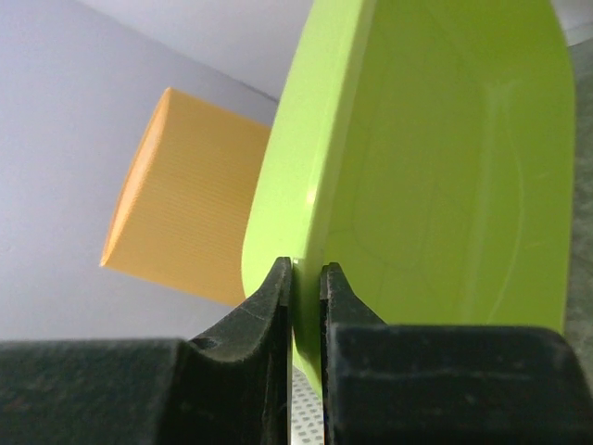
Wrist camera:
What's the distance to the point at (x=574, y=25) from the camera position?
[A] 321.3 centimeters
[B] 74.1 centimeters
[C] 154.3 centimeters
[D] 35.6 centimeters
D
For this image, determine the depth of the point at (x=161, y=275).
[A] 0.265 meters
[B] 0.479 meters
B
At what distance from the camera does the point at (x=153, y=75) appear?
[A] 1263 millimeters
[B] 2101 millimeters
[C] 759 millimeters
C
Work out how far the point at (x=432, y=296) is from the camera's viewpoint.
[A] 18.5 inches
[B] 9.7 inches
B
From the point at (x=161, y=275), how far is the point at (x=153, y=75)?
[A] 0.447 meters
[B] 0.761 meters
A
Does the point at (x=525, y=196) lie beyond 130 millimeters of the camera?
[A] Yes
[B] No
A
